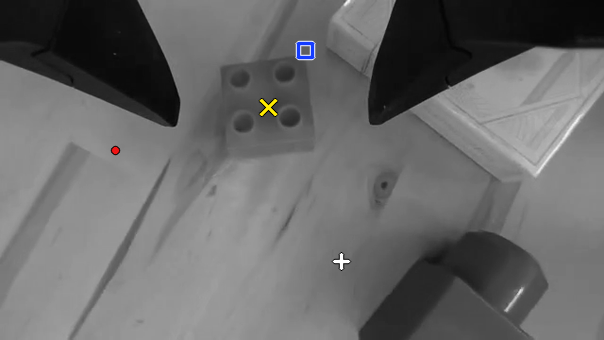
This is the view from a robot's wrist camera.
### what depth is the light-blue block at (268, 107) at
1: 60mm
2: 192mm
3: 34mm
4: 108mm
4

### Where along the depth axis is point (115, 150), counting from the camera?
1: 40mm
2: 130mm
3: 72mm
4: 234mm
2

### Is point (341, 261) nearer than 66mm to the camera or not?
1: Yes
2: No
2

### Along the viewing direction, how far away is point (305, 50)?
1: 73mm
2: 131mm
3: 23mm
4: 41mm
2

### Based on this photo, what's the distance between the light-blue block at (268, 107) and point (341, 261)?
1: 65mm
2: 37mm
1

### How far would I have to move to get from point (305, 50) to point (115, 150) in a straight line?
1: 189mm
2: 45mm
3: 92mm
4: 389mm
3

